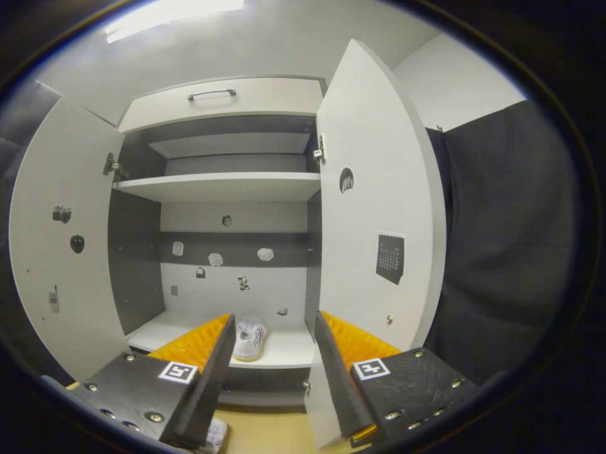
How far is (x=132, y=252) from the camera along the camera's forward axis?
399mm

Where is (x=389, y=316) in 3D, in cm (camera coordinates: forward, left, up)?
(13.9, -7.3, -8.0)

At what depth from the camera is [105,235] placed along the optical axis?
27.8 cm

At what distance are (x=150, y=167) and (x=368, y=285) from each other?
2.120 feet

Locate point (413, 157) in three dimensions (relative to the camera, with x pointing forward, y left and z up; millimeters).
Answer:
(120, -79, 54)

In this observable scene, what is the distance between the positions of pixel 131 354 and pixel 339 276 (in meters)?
0.252

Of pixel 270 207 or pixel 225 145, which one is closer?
pixel 225 145

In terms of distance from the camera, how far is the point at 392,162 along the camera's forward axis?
146 millimetres

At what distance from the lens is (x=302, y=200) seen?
0.633 meters

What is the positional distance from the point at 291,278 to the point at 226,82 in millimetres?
660

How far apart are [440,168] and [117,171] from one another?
4.000ft

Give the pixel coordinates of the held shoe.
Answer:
(214, 435)

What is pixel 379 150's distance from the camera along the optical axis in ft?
0.542

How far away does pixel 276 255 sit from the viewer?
625 mm

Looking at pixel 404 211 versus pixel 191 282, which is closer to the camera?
pixel 404 211

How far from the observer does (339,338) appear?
0.105 m

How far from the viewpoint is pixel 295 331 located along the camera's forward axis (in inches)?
21.00

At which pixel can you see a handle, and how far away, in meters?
(211, 93), 0.329 meters
